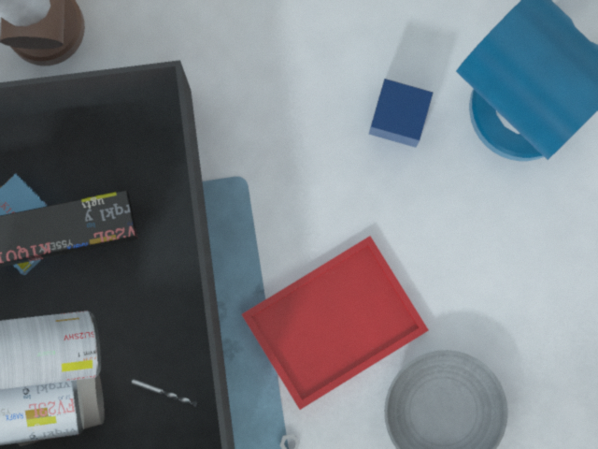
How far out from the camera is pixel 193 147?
166.4 cm

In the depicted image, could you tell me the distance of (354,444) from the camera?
5.718 feet

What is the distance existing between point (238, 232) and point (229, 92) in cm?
15.4

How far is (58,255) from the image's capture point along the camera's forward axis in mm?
1756

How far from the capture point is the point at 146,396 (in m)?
1.742

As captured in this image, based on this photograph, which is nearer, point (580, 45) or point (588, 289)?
point (580, 45)

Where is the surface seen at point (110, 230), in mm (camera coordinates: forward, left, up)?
(1695, 196, -6)

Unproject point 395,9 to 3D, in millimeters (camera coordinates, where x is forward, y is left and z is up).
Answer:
(1786, -106, 235)

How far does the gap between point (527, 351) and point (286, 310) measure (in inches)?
10.37

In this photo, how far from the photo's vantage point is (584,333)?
5.756ft

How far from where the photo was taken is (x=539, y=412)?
174.7 centimetres

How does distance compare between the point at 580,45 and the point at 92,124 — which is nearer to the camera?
the point at 580,45

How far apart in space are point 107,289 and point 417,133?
1.219 feet

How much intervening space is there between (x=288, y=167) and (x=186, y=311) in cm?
19.0

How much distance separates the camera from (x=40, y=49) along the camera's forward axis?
5.643ft

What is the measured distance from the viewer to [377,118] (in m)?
1.721
